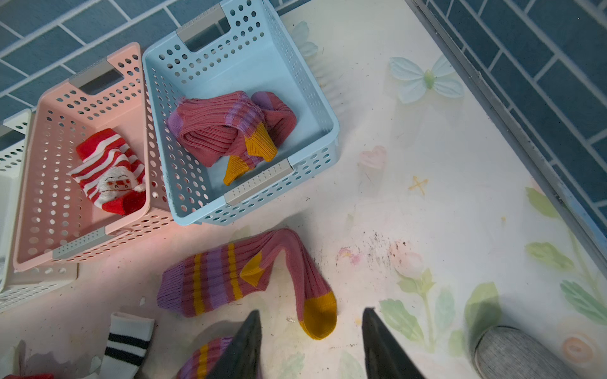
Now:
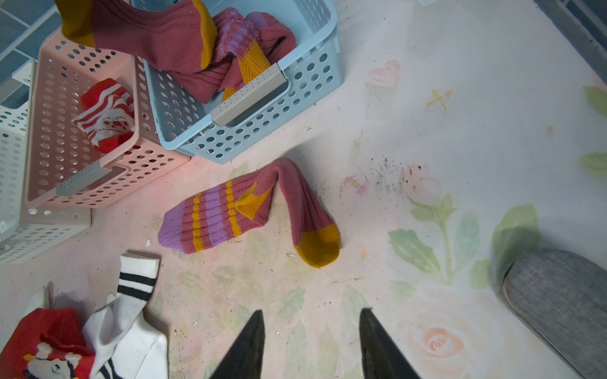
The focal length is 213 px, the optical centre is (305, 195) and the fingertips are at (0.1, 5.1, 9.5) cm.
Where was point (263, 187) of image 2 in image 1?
[267, 256]
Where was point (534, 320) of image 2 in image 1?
out of view
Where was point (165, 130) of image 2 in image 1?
[177, 204]
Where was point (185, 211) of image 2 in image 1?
[185, 271]
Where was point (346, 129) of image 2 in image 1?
[340, 203]
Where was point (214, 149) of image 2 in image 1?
[220, 217]
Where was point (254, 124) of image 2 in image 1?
[260, 196]
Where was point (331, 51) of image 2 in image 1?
[331, 145]
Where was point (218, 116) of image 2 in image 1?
[232, 199]
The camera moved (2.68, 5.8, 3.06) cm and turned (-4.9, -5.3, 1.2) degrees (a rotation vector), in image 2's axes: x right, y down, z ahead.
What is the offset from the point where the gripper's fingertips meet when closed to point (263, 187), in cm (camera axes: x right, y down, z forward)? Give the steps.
In image 1: (267, 256)
Lens distortion: small, but non-square pixels can throw off triangulation
Estimated depth ≈ 22.6 cm
Right of the camera = (x - centre x) * depth / focal length = (263 - 305) * 22.6 / 213 = -4.5 cm
Down from the camera = (y - centre y) * depth / focal length = (187 - 195) * 22.6 / 213 = -0.8 cm
Offset = (right, down, depth) - fingertips = (-4.5, -0.8, 22.6) - (0.1, 5.1, 9.5) = (-4.6, -5.9, 13.1) cm
Would closing now pinch that exact spot? no
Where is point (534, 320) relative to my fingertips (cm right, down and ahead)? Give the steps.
In image 1: out of view, so can't triangulate
Estimated depth ≈ 15.7 cm
Right of the camera ≈ 17.0 cm
Down from the camera ≈ 8.6 cm
Offset = (right, down, depth) - fingertips = (17.0, 8.6, 15.7) - (0.1, 5.1, 9.5) = (16.9, 3.5, 6.2) cm
Would closing now pinch that exact spot? no
